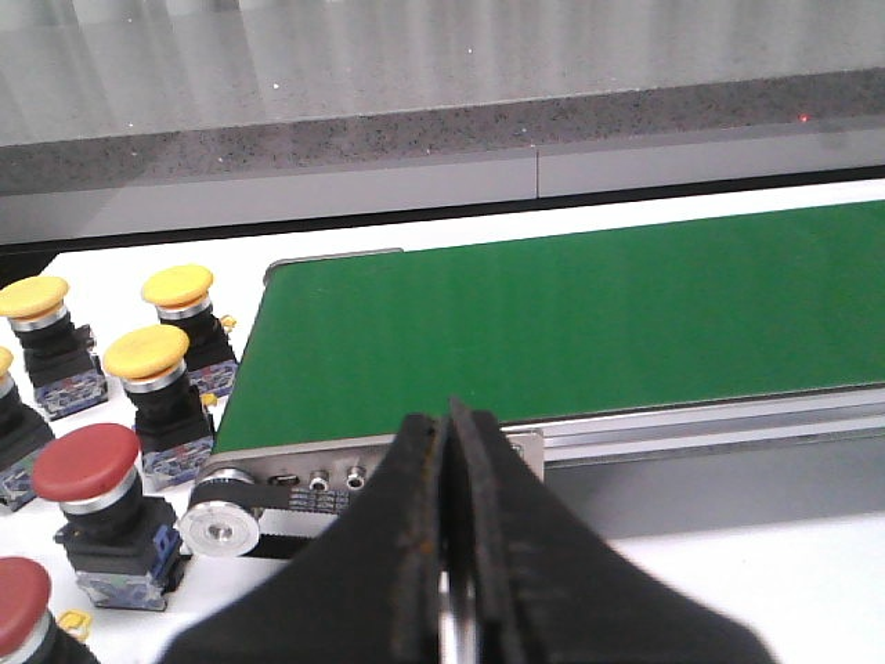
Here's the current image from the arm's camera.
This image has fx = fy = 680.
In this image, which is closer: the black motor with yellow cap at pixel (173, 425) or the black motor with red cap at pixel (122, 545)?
The black motor with red cap.

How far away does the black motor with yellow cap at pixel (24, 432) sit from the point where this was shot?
Approx. 13.3 in.

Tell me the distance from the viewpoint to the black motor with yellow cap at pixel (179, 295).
Approx. 14.4 in.

